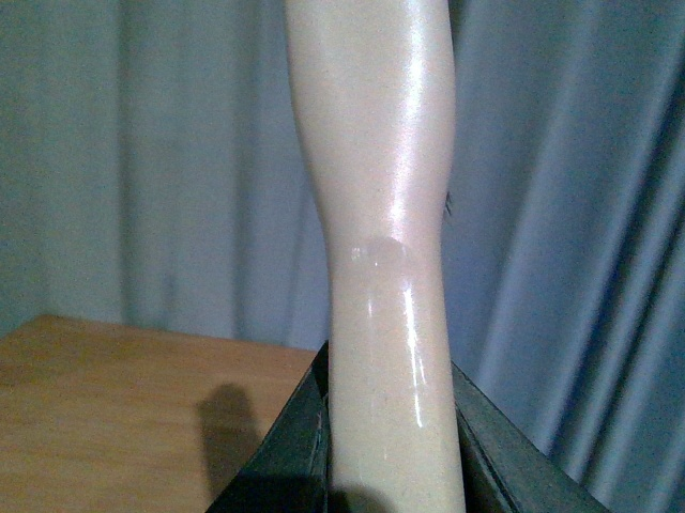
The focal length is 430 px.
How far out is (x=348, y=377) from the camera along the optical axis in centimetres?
7.4

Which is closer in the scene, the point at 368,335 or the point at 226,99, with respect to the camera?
the point at 368,335

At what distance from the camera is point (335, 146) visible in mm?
87

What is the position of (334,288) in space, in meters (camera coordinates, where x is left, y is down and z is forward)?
(0.002, 0.005, 0.082)

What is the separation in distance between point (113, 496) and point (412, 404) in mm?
417

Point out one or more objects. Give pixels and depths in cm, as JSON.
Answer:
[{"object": "pale handle", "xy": [376, 159], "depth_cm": 8.4}]

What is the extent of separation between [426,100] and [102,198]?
0.629m

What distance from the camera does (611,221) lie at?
24.04 inches

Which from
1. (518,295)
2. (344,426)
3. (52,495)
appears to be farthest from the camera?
(518,295)

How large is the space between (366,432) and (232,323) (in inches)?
25.00

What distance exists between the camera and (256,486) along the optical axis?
0.195 feet

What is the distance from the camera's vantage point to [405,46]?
0.088 meters

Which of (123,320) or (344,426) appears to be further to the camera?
(123,320)

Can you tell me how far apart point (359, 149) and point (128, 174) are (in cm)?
59.8

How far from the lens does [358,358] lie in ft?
0.244

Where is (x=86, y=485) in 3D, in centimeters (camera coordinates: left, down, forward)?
(23.3, 20.4, 38.4)

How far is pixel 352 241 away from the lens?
3.21 inches

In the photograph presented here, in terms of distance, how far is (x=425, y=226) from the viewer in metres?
0.083
